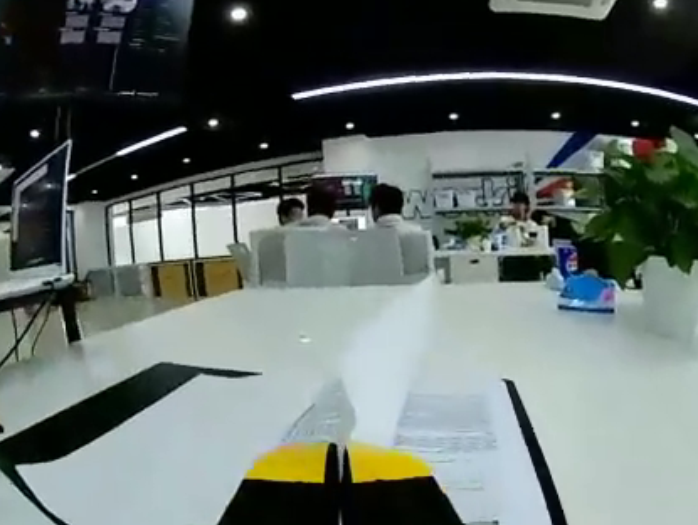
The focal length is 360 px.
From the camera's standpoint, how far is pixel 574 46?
272.7 cm

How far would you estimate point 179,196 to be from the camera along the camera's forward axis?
5.110 meters

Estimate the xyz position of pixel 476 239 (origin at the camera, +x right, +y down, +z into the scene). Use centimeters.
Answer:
(115.6, -21.7, 305.3)

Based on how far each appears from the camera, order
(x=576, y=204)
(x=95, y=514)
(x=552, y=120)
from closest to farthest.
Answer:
(x=95, y=514)
(x=576, y=204)
(x=552, y=120)

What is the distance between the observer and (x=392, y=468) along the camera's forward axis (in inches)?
3.24

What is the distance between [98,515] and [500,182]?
5429mm

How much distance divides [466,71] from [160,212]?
4.826 m

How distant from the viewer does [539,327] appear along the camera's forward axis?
54.6 cm

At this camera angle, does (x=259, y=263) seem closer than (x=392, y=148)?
Yes

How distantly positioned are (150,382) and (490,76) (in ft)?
13.313

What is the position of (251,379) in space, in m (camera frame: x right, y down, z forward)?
(-0.122, 0.145, 0.412)

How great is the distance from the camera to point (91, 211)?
4748 mm

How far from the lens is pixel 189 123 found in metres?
4.215

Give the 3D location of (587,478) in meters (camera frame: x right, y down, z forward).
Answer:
(0.169, 0.145, 0.168)

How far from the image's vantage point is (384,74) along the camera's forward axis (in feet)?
11.545

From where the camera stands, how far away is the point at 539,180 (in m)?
4.570

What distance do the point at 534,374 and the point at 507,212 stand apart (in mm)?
4967

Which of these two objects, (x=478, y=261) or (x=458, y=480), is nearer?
(x=458, y=480)

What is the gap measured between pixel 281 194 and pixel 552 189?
4.031 meters

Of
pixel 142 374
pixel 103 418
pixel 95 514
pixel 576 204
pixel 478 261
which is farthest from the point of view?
pixel 576 204

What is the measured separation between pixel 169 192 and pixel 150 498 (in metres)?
5.801

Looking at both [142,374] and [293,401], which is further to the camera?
[142,374]

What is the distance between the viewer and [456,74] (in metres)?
3.355
